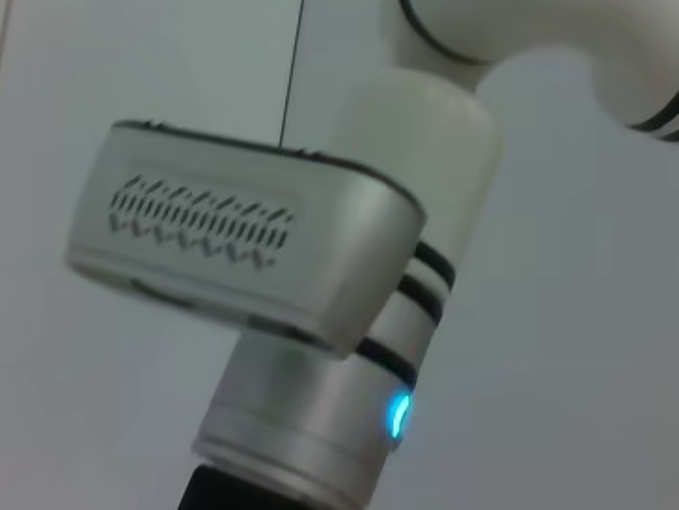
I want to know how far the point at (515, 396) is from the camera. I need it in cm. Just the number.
91.7

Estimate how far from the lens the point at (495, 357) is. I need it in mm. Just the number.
925

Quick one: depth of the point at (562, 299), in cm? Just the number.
91.7

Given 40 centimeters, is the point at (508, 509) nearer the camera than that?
no

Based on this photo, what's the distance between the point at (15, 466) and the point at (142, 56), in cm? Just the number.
28.8

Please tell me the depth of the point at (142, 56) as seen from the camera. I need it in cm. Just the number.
78.5

